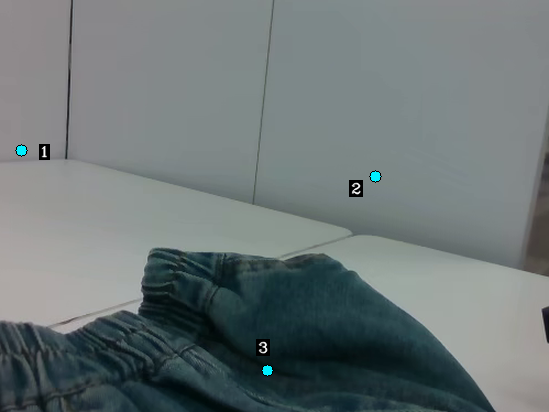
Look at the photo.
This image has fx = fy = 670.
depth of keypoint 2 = 90.9 cm
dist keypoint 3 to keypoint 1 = 87.4 cm
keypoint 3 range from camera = 35.7 cm
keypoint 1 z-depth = 110.4 cm
